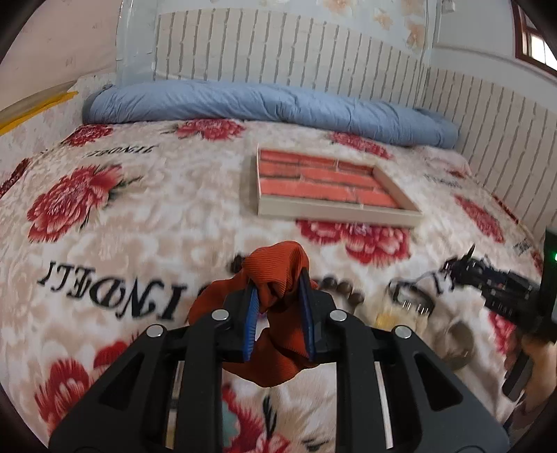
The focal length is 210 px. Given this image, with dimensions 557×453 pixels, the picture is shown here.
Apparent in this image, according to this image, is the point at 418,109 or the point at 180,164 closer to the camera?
the point at 180,164

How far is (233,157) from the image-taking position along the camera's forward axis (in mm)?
487

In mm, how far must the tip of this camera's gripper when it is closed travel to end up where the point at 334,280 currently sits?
129

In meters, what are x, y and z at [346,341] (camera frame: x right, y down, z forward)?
(0.022, 0.039, 0.060)

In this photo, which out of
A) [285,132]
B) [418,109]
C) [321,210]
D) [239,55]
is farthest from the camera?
[418,109]

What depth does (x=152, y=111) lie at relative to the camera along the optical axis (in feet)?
2.24

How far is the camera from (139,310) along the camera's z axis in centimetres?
17.5

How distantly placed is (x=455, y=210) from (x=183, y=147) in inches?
31.67

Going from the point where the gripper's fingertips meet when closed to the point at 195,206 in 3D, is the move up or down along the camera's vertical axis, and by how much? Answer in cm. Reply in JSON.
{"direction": "up", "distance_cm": 6.0}

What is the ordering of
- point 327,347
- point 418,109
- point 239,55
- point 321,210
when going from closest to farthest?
point 327,347, point 321,210, point 239,55, point 418,109

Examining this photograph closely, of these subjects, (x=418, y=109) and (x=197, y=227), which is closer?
(x=197, y=227)

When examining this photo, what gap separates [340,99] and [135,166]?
93.3 centimetres

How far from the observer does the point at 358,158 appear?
628 mm

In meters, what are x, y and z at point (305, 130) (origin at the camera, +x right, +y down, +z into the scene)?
(0.109, -0.361, 0.795)

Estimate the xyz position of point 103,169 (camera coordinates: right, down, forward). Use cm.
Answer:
(-41.1, -12.2, 37.1)

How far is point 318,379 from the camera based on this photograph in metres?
0.15

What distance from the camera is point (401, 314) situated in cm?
19.0

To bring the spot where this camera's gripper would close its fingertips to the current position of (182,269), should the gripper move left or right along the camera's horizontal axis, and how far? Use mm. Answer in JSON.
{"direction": "left", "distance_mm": 111}

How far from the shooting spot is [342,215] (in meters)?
0.34

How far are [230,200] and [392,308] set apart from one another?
285 millimetres

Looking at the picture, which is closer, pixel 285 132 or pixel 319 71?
pixel 285 132

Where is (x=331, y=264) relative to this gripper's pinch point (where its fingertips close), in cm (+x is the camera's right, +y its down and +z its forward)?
(7.2, 2.2, 14.8)

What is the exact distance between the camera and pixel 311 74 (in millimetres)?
1057

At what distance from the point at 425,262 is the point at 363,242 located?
126 mm

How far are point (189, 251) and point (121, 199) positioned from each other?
18.6 centimetres

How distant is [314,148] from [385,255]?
0.43 metres

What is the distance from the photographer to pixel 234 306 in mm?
84
